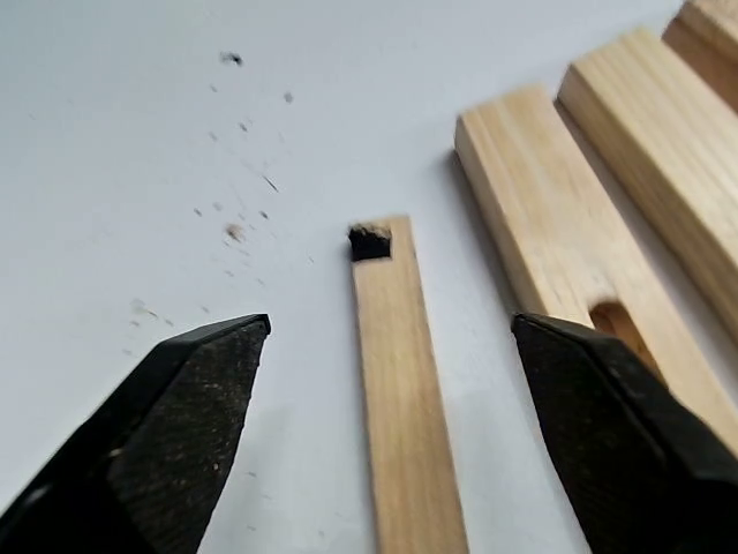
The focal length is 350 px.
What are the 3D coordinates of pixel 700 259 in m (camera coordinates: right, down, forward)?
(0.108, -0.013, 0.116)

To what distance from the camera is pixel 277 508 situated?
112 mm

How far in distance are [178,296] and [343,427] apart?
9.3 centimetres

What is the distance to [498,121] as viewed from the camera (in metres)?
0.141

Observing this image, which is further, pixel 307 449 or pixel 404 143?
pixel 404 143

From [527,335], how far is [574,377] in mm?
22

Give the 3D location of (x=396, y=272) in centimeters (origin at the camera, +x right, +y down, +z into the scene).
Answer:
(0.7, -1.0, 13.4)

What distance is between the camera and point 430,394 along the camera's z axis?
0.376ft

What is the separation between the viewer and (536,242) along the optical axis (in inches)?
4.76

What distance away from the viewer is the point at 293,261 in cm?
15.0

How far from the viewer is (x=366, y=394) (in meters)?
0.118

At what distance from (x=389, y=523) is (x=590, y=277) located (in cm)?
9.9

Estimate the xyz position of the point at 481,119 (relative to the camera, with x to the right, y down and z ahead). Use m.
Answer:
(0.042, -0.073, 0.142)

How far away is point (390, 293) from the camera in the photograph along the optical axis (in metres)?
0.131

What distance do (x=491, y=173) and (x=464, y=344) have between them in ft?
0.215

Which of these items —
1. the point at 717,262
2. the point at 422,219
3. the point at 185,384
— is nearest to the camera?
the point at 185,384

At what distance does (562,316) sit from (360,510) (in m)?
0.087

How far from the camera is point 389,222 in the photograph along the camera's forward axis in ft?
0.470

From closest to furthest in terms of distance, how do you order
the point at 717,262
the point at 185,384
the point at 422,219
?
1. the point at 185,384
2. the point at 717,262
3. the point at 422,219

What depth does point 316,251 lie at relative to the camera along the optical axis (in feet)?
0.496

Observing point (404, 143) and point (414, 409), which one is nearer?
point (414, 409)

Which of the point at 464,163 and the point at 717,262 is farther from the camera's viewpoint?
the point at 464,163

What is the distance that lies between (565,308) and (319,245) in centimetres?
9.8
